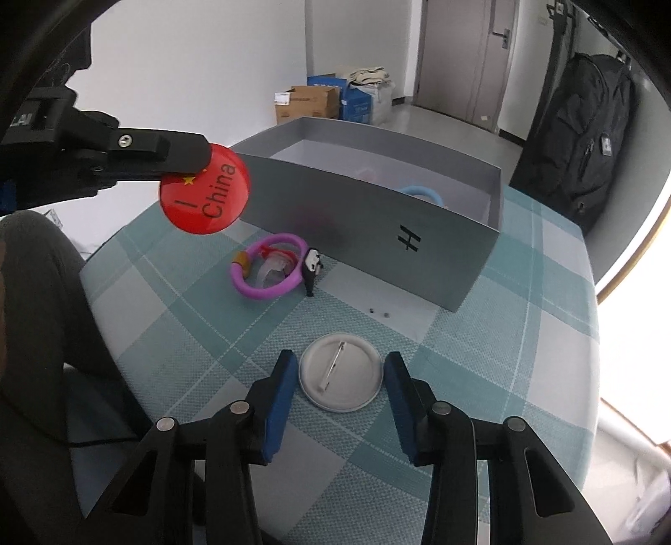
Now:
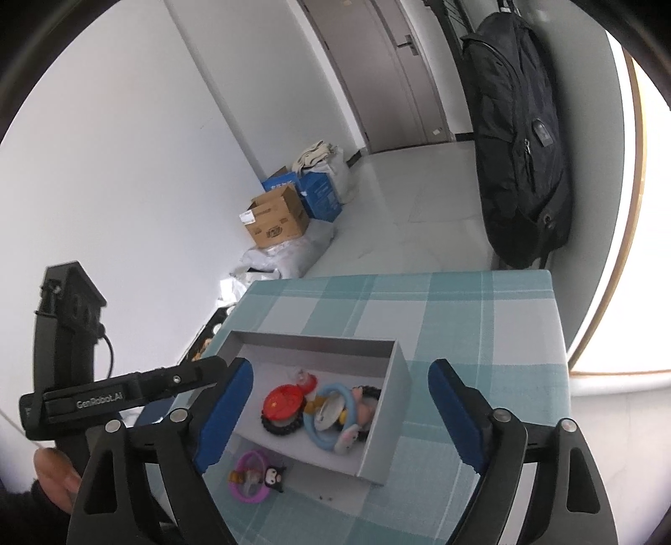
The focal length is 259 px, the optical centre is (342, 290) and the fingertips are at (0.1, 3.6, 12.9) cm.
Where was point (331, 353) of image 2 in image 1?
[417, 165]
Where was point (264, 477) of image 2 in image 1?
[302, 259]
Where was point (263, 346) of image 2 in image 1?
[329, 144]
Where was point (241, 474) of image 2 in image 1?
[253, 260]
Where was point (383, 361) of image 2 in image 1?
[482, 195]
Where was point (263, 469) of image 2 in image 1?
[302, 249]
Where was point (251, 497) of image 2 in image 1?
[265, 289]
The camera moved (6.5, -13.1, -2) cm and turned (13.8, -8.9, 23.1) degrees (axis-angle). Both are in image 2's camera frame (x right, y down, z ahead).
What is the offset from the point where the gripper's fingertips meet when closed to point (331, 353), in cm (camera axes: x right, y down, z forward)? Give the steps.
Match in image 1: (417, 165)
Lens distortion: too large to triangulate
Depth by eye ≈ 21.5 cm
Right of the camera = (x - centre x) · depth / focal length = (331 - 342) · 21.5 / 259 = -0.9 cm
Down from the camera = (y - centre y) · depth / focal length = (353 - 290) · 21.5 / 259 = 5.2 cm
Offset = (right, down, depth) - fingertips = (-0.9, 5.2, 21.5) - (0.1, 3.6, 12.9) = (-1.0, 1.6, 8.6) cm
Between the fingers? no
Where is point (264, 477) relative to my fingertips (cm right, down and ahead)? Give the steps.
Match in image 1: (302, 259)
Lens distortion: too large to triangulate
Depth by eye ≈ 16.4 cm
Right of the camera ≈ -6.4 cm
Down from the camera ≈ 15.2 cm
Offset = (right, down, depth) - fingertips = (-6.4, 15.2, 16.4) - (0.1, 3.6, 12.9) = (-6.5, 11.6, 3.5) cm
Between the fingers? no
